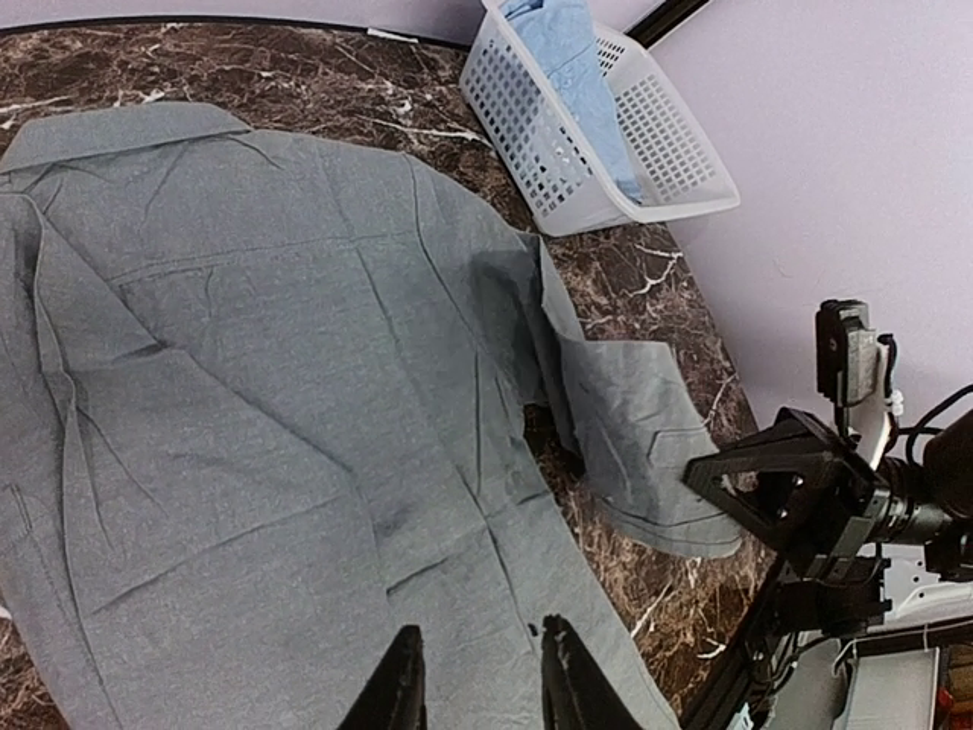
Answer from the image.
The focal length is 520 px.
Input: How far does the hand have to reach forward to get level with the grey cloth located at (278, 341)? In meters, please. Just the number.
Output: 0.205
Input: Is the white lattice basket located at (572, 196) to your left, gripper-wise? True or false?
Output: false
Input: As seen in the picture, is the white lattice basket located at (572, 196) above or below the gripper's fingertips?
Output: above
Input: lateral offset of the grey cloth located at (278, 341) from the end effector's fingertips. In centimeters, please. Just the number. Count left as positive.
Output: 11.5
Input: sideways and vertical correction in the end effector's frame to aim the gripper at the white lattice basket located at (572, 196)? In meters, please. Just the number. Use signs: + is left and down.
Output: -0.077, -0.048
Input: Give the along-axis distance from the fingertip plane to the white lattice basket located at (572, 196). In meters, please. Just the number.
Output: 0.369
